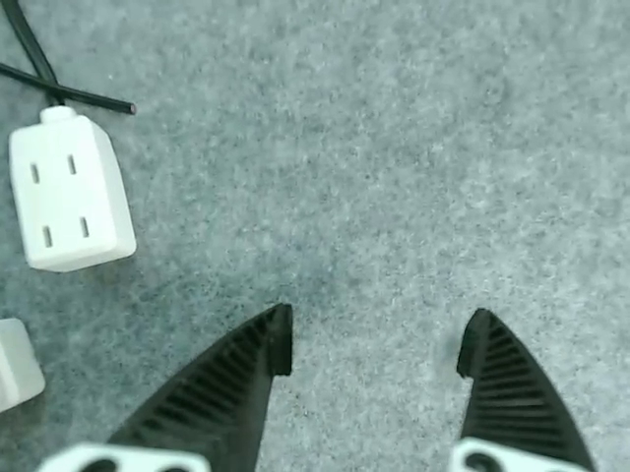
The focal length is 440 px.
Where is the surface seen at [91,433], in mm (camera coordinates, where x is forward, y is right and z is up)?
(160, -85, -71)

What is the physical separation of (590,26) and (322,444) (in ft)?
0.646

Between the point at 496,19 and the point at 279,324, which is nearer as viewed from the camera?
the point at 279,324

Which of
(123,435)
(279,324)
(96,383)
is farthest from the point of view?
(96,383)

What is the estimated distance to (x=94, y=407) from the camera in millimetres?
160

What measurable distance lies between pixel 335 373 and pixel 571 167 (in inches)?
4.85

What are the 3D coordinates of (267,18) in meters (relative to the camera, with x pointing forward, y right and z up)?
(0.171, -0.023, 0.084)

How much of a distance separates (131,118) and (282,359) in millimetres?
109

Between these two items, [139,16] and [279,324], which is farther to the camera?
[139,16]

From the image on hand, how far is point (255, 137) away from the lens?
0.168 m

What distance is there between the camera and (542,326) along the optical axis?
0.174 meters

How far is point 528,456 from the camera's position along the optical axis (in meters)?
0.076

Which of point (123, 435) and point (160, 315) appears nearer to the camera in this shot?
point (123, 435)

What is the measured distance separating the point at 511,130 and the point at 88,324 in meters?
0.176

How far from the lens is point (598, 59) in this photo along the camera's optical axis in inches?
7.08

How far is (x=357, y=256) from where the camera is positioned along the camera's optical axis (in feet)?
0.557

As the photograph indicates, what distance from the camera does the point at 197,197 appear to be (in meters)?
0.165

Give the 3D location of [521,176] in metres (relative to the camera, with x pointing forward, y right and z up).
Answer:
(0.176, 0.077, 0.024)

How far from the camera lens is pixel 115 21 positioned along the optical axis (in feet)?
0.547

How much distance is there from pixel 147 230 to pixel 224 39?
0.078 meters

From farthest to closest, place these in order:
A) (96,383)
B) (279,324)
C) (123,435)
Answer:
1. (96,383)
2. (279,324)
3. (123,435)

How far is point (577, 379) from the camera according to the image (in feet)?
0.572
